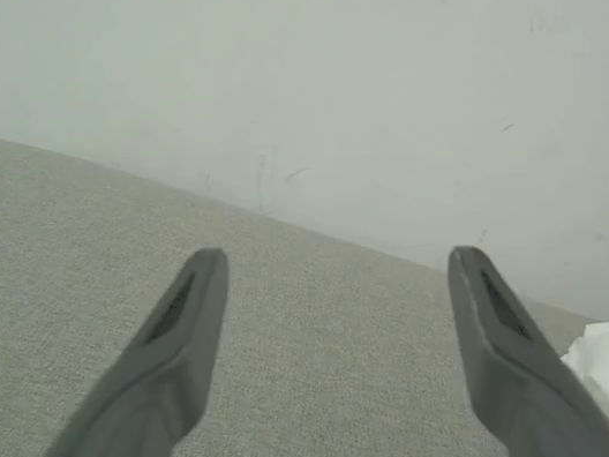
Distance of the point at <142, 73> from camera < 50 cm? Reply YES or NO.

NO

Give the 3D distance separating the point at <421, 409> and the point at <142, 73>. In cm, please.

44.6

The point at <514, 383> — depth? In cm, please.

7.5

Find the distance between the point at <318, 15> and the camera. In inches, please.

21.5

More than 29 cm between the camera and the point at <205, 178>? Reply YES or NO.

YES

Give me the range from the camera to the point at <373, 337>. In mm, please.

374

